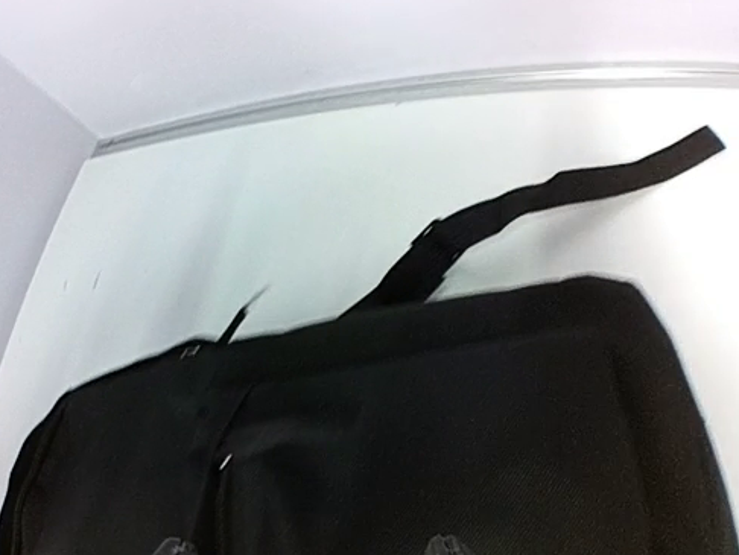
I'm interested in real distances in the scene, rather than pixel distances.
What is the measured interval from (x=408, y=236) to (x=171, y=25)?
0.335m

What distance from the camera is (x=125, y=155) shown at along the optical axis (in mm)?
617

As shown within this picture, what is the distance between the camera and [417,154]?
0.428 metres

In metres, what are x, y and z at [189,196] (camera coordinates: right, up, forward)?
(-0.187, 0.086, 0.521)

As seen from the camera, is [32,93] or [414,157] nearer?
[414,157]

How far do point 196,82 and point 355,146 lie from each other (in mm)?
233

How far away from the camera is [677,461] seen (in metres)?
0.161

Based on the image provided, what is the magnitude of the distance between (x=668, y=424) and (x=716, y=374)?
0.142 m

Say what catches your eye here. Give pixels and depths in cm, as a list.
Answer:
- thin metal strip [449,87]: 45.7 cm

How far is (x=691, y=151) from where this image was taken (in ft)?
1.097

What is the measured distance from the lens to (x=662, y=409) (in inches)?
6.78

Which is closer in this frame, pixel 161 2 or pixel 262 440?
pixel 262 440

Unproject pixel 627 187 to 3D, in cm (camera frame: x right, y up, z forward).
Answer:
(18.4, 6.4, 34.1)

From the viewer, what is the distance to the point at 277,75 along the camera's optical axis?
20.67 inches

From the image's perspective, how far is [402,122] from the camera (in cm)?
45.2

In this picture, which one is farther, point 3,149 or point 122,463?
point 3,149

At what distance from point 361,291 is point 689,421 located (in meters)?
0.261

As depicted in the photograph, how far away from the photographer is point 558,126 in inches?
15.30
